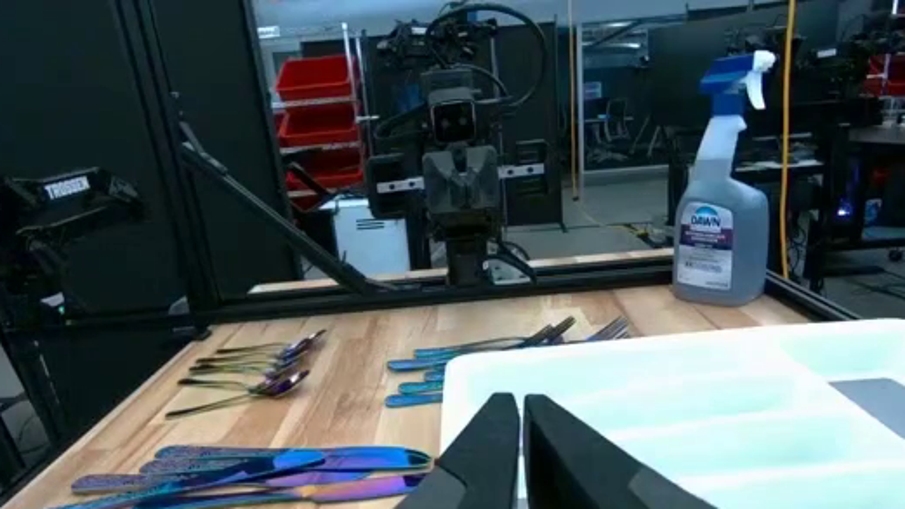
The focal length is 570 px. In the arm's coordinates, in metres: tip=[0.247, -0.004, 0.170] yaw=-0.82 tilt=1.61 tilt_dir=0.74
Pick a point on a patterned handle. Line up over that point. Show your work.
Patterned handle: at (396, 400)
Spot straight below the gripper: below the picture
Offset right in the picture ≈ -0.088 m
Offset up in the picture ≈ 0.371 m
Picture right, in the arm's axes = (cos(yaw), sin(yaw)) = (cos(-0.82), sin(-0.82)) = (0.682, -0.731)
Picture up, in the arm's axes = (-sin(yaw), cos(yaw)) = (0.731, 0.682)
Move = offset right × picture right + offset up × picture up = -0.088 × (0.682, -0.731) + 0.371 × (0.731, 0.682) = (0.211, 0.317) m
New position = tip + move = (0.247, -0.004) + (0.211, 0.317) = (0.458, 0.313) m
Length of the move = √(0.211² + 0.317²) = 0.381 m
Lined up before moving (within 0.02 m)? 0.381 ≥ 0.02, so no
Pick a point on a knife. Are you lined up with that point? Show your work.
Knife: at (264, 468)
Spot straight below the gripper: below the picture
Offset right in the picture ≈ -0.178 m
Offset up in the picture ≈ 0.273 m
Picture right, in the arm's axes = (cos(yaw), sin(yaw)) = (cos(-0.82), sin(-0.82)) = (0.682, -0.731)
Picture up, in the arm's axes = (-sin(yaw), cos(yaw)) = (0.731, 0.682)
Move = offset right × picture right + offset up × picture up = -0.178 × (0.682, -0.731) + 0.273 × (0.731, 0.682) = (0.078, 0.316) m
New position = tip + move = (0.247, -0.004) + (0.078, 0.316) = (0.325, 0.312) m
Length of the move = √(0.078² + 0.316²) = 0.325 m
Lined up (within 0.02 m)? 0.325 ≥ 0.02, so no
